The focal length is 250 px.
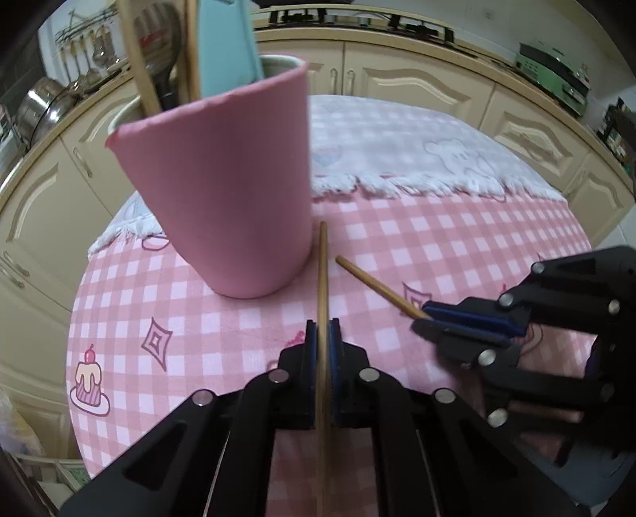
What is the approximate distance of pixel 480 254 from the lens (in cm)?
15.2

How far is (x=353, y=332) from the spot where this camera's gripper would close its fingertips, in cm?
1.8

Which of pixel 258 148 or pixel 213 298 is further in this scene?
pixel 213 298

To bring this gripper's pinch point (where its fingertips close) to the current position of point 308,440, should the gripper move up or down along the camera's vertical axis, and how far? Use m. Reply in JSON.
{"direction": "down", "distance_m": 0.050}

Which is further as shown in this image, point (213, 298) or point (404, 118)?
point (404, 118)

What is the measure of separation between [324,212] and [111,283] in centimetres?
17.4

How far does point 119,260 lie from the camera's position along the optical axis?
14.8cm

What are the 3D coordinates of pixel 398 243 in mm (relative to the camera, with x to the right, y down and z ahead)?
(51, -15, 155)

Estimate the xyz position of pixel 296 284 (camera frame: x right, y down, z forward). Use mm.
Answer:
(-14, 10, 141)

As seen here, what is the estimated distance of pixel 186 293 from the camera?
0.446 ft

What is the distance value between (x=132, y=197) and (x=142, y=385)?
182 mm

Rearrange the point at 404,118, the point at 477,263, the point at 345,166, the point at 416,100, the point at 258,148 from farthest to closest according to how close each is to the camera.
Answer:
the point at 416,100 → the point at 404,118 → the point at 345,166 → the point at 477,263 → the point at 258,148

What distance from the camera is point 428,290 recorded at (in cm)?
13.8

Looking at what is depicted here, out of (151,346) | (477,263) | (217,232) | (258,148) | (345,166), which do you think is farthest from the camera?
(345,166)

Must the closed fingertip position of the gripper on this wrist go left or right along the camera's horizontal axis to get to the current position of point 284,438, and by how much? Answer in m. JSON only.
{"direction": "left", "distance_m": 0.018}

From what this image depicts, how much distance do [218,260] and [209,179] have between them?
1.76 inches

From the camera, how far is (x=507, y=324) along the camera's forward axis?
8.5 centimetres

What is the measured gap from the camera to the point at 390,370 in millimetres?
115

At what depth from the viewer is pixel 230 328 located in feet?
0.41

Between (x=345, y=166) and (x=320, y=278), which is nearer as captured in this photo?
(x=320, y=278)

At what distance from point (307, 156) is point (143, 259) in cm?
14.4

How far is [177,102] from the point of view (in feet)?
0.26

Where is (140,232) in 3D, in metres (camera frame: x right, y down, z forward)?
(-0.144, -0.027, 0.156)

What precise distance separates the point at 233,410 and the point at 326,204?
142mm

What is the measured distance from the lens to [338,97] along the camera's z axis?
0.890 feet

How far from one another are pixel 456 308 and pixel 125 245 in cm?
23.7

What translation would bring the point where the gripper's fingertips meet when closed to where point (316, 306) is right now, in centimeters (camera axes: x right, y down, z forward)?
(-0.2, -1.3, 0.3)
